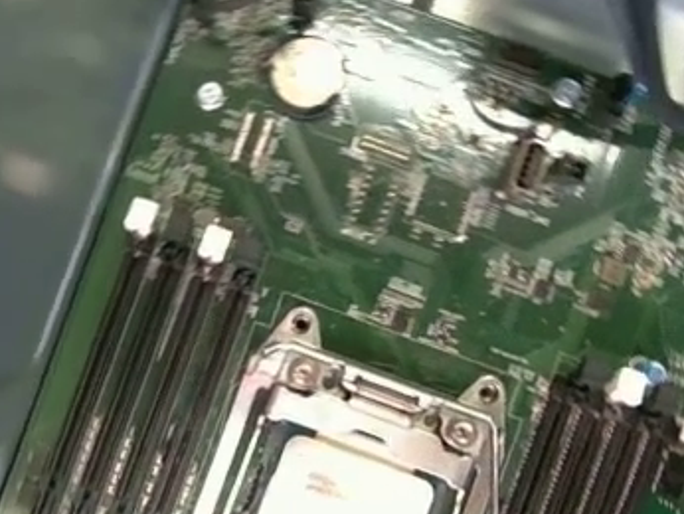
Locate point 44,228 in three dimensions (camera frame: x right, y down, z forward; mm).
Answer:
(-69, -7, 177)

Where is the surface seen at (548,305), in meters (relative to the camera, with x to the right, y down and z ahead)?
(0.058, 0.014, 0.227)

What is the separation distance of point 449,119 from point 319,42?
1.69 inches

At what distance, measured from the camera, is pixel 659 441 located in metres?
0.220

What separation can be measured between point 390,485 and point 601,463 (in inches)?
2.34

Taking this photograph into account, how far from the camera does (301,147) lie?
224 millimetres

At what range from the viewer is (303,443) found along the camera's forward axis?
0.211 meters

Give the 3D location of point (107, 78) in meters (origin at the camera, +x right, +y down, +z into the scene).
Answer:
(-0.057, -0.043, 0.187)

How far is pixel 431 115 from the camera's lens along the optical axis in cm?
22.8

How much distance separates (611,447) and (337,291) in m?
0.087

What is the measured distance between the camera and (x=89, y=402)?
211 millimetres

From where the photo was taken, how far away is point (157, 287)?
0.213 meters

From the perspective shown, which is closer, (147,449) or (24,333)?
(24,333)

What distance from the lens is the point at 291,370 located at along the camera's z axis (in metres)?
0.214

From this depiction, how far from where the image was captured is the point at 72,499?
0.688 ft

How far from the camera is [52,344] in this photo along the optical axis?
213mm

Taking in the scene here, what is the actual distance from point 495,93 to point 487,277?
0.052 m

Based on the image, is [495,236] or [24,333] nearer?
[24,333]

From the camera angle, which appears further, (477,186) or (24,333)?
(477,186)

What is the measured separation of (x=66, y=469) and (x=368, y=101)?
134 millimetres

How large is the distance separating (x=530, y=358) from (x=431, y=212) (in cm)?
5.0
